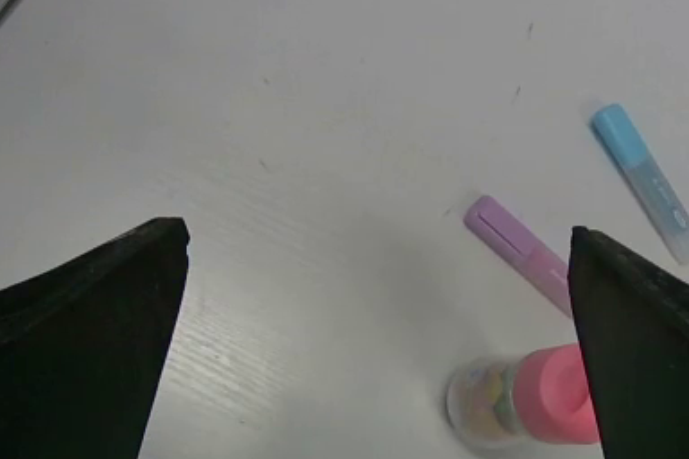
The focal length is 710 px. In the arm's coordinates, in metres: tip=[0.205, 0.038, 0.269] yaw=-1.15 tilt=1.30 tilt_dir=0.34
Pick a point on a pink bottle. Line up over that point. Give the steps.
Pink bottle: at (546, 393)
Going straight down, the gripper lands at: (255, 372)
Error right in the image ≈ 0.110 m
Error up in the image ≈ -0.017 m
Image right, in the arm's axes = (cos(yaw), sin(yaw)) = (cos(-1.15), sin(-1.15)) = (0.408, -0.913)
Image up, in the arm's axes = (-sin(yaw), cos(yaw)) = (0.913, 0.408)
Move = error right · image right + error up · image up = 0.110 · (0.408, -0.913) + (-0.017) · (0.913, 0.408) = (0.029, -0.107) m
New position = tip + move = (0.205, 0.038) + (0.029, -0.107) = (0.234, -0.069) m
Distance to move = √(0.029² + (-0.107)²) = 0.111 m
Lined up to begin with (within 0.02 m)? 0.111 ≥ 0.02, so no
